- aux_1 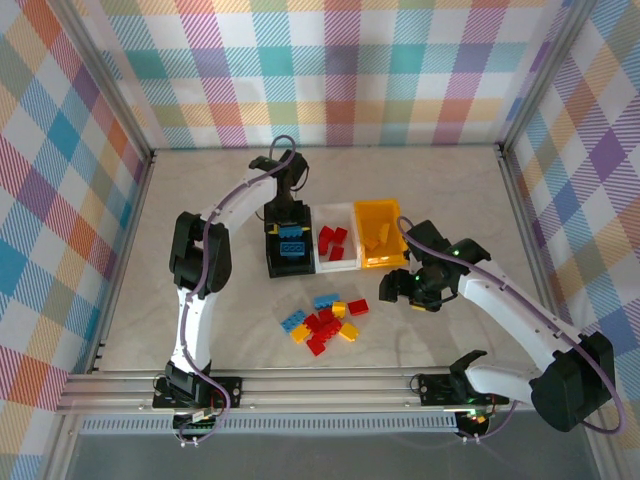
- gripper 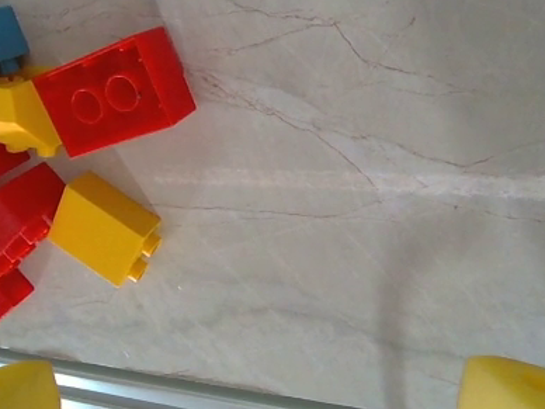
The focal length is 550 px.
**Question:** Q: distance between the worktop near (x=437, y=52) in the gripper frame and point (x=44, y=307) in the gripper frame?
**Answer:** 0.221 meters.

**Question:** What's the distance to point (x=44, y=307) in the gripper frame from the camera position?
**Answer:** 0.277 meters.

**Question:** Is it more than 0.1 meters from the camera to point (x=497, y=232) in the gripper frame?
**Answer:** Yes.

